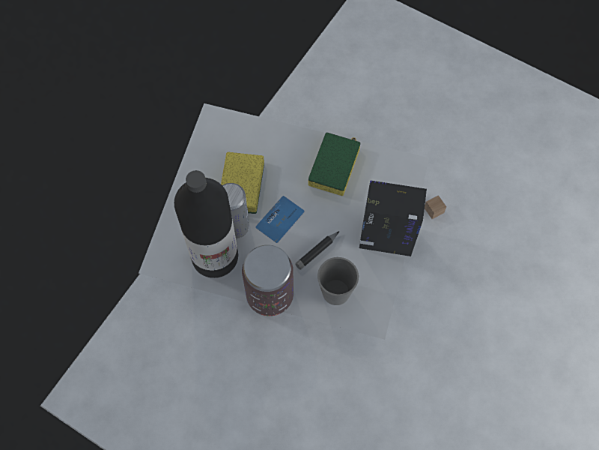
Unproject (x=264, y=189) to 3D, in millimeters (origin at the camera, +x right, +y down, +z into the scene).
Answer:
(-68, -69, 1573)

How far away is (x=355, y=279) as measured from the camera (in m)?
1.426

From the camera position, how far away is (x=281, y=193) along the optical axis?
156.9cm

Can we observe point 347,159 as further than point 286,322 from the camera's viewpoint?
Yes

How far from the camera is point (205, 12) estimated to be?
8.373 feet

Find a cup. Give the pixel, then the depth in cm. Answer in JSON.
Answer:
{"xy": [338, 280], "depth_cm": 149.1}

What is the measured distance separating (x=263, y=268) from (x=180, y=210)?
0.175 metres

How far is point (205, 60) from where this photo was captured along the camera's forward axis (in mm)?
2477

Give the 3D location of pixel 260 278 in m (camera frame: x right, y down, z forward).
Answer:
(-0.065, 0.089, 1.348)

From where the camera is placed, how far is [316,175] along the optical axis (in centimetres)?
155.3

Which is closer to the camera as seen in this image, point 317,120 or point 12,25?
point 317,120

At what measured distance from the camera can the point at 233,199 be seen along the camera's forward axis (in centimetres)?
141.5

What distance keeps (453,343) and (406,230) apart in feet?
0.731

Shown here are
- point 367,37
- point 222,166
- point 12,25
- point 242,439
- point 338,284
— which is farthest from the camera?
point 12,25

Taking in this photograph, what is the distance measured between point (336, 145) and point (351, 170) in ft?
0.193

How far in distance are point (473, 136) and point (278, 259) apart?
521mm

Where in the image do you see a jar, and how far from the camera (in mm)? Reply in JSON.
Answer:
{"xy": [268, 280], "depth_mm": 1346}

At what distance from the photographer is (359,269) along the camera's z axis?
1.504m

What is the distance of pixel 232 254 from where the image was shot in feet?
4.761
